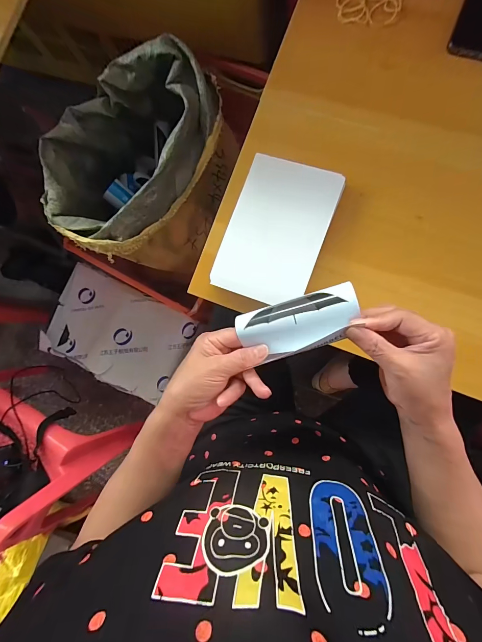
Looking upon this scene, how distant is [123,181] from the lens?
69.7 centimetres

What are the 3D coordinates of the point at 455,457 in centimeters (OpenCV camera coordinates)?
(20.6, 13.1, 27.9)

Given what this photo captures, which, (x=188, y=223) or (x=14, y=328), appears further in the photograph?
(x=14, y=328)

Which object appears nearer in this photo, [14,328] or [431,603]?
[431,603]

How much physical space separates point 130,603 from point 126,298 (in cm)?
69.3

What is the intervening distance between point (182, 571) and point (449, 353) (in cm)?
26.5

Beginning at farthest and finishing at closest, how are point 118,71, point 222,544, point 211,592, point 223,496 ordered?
point 118,71
point 223,496
point 222,544
point 211,592

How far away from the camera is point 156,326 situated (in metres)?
0.790

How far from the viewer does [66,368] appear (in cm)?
104.6

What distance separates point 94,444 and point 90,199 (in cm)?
56.8

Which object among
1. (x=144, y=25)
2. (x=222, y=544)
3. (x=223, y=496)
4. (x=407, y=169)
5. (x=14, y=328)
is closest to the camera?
(x=222, y=544)

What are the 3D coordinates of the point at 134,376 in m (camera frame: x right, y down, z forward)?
(-0.285, 0.150, 0.780)

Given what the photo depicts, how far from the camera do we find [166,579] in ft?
0.629

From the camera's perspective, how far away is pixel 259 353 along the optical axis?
0.965 feet

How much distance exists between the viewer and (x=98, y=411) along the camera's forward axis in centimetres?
104.5

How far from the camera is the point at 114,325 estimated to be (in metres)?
0.786

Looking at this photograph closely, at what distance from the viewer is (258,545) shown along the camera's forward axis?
0.210 metres

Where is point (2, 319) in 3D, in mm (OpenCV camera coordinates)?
(-994, -5, 1215)

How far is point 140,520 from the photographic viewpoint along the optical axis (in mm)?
237

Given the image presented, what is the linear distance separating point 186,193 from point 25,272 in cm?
90.1

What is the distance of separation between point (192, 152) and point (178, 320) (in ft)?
1.392

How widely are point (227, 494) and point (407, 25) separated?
2.050 ft

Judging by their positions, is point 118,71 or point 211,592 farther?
point 118,71
